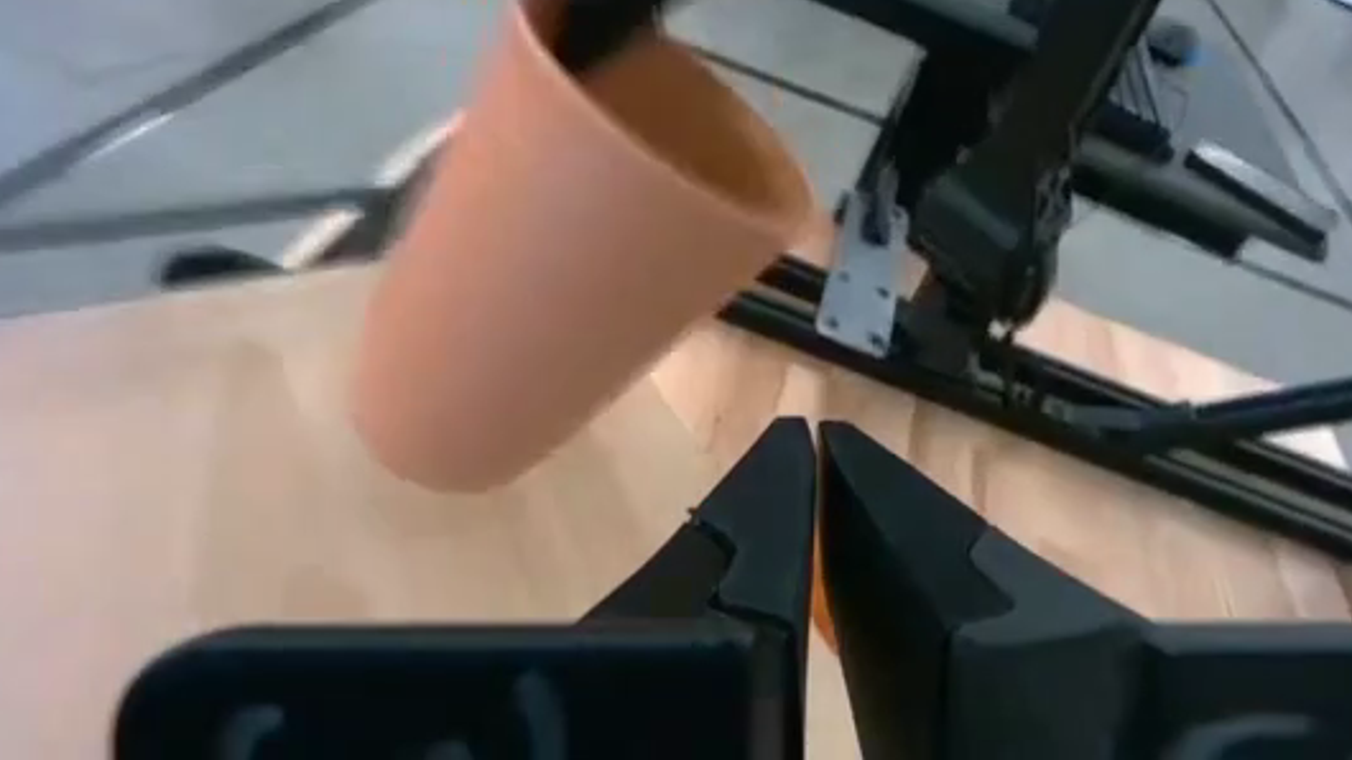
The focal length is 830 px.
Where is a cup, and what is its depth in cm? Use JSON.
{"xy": [565, 225], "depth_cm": 17.1}
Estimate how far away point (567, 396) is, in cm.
21.4
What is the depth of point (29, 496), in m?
0.220
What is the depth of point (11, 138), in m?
1.603
